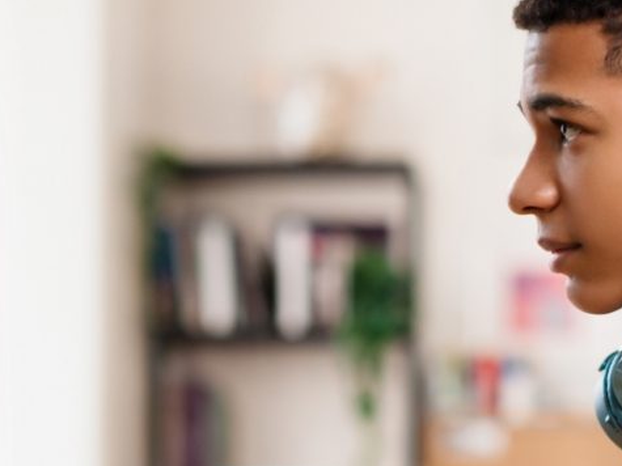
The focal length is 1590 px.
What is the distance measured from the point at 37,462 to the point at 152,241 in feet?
2.32

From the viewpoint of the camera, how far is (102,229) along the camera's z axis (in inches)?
150

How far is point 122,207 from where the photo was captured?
4.06 meters

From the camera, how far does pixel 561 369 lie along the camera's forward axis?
437 cm

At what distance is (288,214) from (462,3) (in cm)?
76

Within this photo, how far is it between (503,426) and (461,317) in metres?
0.40

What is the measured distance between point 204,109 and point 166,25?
0.26 meters

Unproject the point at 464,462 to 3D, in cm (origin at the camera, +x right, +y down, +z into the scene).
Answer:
(40, 59, 412)

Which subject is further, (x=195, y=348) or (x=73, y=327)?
(x=195, y=348)

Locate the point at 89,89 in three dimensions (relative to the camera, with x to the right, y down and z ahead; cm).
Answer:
(-52, -34, 376)

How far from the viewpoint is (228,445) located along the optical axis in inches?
174

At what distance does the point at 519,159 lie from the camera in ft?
14.5

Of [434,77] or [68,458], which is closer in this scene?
[68,458]

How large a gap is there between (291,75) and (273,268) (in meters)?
0.58

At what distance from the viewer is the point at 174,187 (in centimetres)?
448

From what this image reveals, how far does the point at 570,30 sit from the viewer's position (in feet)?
3.90

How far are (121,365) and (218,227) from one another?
44 centimetres

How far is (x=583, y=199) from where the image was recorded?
1156mm

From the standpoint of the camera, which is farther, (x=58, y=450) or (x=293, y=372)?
(x=293, y=372)

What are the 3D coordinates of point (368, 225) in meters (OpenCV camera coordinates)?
(0.15, -0.02, 4.29)

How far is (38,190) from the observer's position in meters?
3.74
